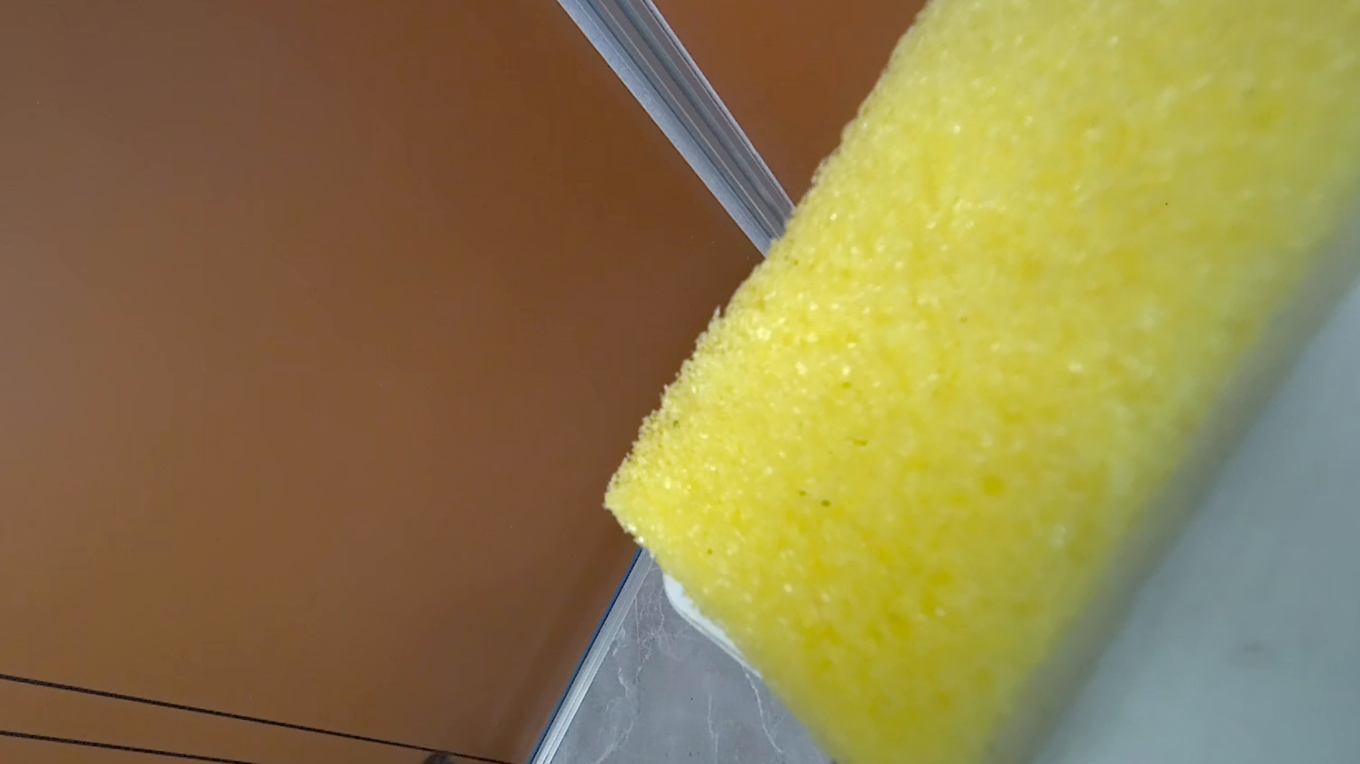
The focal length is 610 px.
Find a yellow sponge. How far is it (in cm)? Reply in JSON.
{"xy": [920, 436], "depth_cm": 7.7}
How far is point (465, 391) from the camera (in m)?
0.533
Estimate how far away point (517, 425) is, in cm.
56.9
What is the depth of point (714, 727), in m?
0.491
